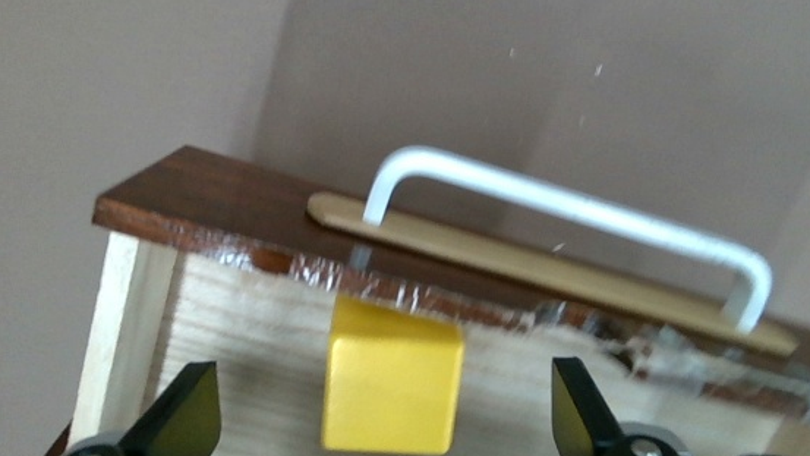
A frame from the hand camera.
What two moves in the plane perpendicular to the gripper's axis would put the TCP in line with the white handle at (446, 167), in millimetres? Reply in plain English.
Answer:
20 mm to the right and 53 mm up to line up with the white handle at (446, 167).
Say how far the tool tip is from the yellow block at (394, 362). [millimetres] Tell me briefly.
Answer:
About 42 mm from the yellow block at (394, 362).
What forward advance puts the fingertips level with the white handle at (446, 167), in millimetres? Tell me briefly.
Answer:
That'd be 49 mm.
